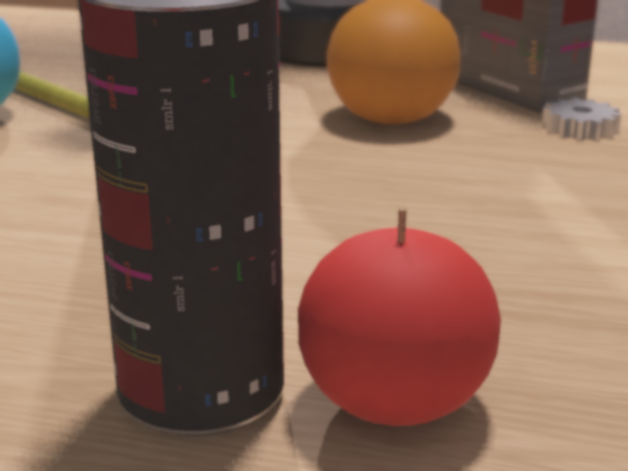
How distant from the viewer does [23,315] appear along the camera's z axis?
1.234 ft

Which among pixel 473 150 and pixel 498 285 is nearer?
pixel 498 285

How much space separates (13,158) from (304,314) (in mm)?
268

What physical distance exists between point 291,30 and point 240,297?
0.393m

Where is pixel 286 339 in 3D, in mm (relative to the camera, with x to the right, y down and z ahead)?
(-10, 36, 361)

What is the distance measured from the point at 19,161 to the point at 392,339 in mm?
293

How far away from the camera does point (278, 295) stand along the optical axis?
306 mm

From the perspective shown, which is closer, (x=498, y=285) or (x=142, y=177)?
(x=142, y=177)

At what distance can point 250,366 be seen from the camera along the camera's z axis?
0.992ft

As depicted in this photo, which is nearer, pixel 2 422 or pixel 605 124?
pixel 2 422

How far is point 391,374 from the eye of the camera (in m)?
0.286

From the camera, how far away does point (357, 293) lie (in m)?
0.289

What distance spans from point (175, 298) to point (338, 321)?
4.6 centimetres

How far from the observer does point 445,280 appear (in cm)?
29.0

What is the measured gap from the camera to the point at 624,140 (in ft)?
1.773

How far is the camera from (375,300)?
286 mm

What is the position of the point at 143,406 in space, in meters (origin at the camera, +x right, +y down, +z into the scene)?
(-0.050, 0.051, 0.306)

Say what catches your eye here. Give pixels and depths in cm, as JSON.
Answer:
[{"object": "gear", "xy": [581, 119], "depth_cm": 53.9}]
